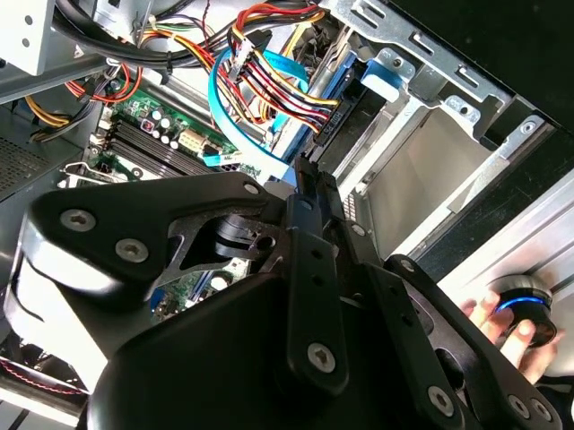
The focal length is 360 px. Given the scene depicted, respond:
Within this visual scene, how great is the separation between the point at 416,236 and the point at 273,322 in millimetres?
123

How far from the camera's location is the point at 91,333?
63mm

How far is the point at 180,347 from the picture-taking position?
2.45 inches

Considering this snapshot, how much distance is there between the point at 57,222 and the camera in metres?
0.069

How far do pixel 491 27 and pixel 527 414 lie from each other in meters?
0.120

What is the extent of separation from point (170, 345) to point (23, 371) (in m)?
0.348

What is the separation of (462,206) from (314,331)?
12.7cm

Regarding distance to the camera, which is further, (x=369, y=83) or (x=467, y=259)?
(x=467, y=259)

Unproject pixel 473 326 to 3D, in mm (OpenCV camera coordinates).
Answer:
(56, 34, 104)

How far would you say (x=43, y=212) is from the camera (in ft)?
0.227

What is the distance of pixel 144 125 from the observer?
32.6 centimetres

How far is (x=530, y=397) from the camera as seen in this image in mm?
86

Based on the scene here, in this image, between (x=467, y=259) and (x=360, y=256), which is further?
(x=467, y=259)

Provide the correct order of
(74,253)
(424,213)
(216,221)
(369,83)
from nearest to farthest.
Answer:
1. (74,253)
2. (216,221)
3. (369,83)
4. (424,213)

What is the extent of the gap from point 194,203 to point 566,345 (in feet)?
2.320

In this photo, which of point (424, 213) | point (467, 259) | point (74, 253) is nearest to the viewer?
point (74, 253)

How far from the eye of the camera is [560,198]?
1.107 feet

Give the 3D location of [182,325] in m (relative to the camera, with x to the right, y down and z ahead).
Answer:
(-0.019, 0.021, 0.066)

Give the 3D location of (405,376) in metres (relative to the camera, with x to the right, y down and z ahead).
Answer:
(0.023, 0.032, 0.069)

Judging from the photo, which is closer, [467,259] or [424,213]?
[467,259]

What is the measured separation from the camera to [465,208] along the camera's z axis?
16.4cm

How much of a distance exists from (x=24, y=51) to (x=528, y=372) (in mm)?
510

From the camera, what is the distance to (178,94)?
0.325 meters
